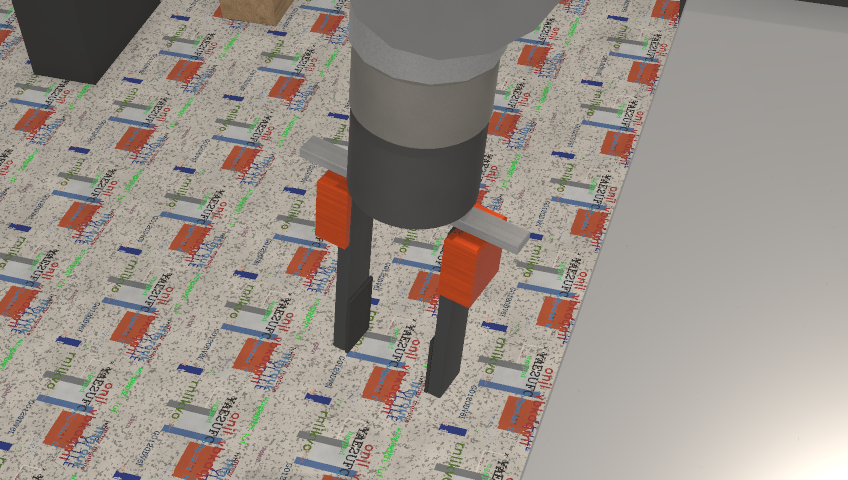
From this vantage point, how far off is the spot at (435, 42)? (in meters) Tell me briefly. Answer: Depth: 0.568 m.
From this vantage point, how far off is the spot at (146, 173)? (in meters) Tell me briefly. Answer: Depth: 2.694 m.
From this vantage point, how far off is the spot at (437, 393)? (in meters) Tell me briefly. Answer: Depth: 0.764 m.
From this vantage point, how far off is the spot at (642, 313)? (in meters) Tell me briefly. Answer: Depth: 1.132 m.
From this vantage point, how far off is the spot at (423, 257)? (in meters) Tell me briefly. Answer: Depth: 2.491 m.
From this vantage point, how far off is the spot at (516, 19)? (in meters) Tell me briefly. Answer: Depth: 0.566 m.
What is the distance between the camera and the spot at (306, 154)? (in meters) Answer in a sentence. Answer: It's roughly 0.709 m from the lens.
